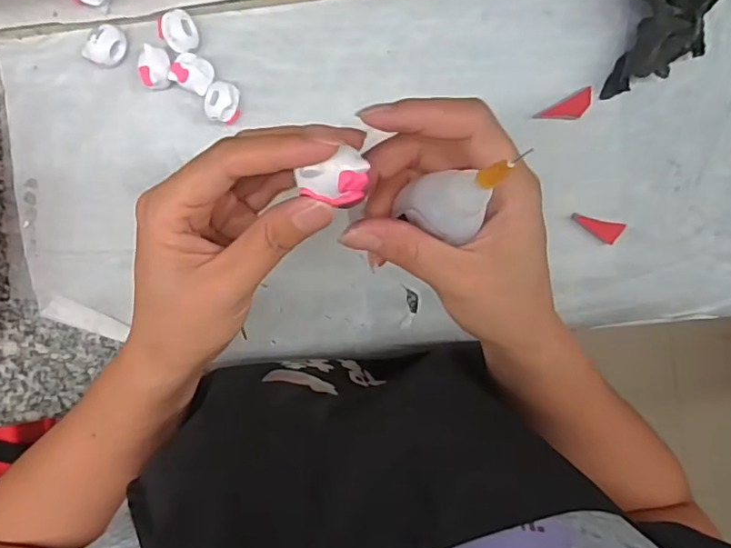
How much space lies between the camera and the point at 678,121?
15.39 inches

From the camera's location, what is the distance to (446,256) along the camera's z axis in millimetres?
213

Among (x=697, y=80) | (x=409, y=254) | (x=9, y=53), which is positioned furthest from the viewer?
(x=697, y=80)

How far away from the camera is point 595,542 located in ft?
0.714

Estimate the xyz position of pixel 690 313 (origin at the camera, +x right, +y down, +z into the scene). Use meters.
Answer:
(0.230, 0.028, 0.413)

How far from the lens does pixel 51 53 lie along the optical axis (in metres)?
0.328

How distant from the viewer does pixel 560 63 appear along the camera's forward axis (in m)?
0.377

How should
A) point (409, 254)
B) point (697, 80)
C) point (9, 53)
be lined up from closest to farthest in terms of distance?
point (409, 254)
point (9, 53)
point (697, 80)

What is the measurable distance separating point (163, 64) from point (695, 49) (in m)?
0.337

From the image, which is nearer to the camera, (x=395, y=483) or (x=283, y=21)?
(x=395, y=483)

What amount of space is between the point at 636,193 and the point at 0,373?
45.1cm

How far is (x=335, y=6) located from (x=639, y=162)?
0.229 meters

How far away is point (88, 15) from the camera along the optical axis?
31.5 centimetres

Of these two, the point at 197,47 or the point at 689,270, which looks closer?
the point at 197,47

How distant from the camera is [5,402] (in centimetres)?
35.2

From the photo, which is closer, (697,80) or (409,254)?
(409,254)

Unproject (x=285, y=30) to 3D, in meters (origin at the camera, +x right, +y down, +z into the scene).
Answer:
(-0.053, -0.157, 0.350)

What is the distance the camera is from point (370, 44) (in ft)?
1.168

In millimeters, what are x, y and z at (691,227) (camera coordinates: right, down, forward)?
(223, -32, 399)

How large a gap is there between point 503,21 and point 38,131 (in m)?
0.308

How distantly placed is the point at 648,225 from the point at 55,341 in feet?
1.355

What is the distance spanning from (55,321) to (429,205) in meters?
0.280

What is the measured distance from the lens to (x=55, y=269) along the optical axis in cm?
34.1
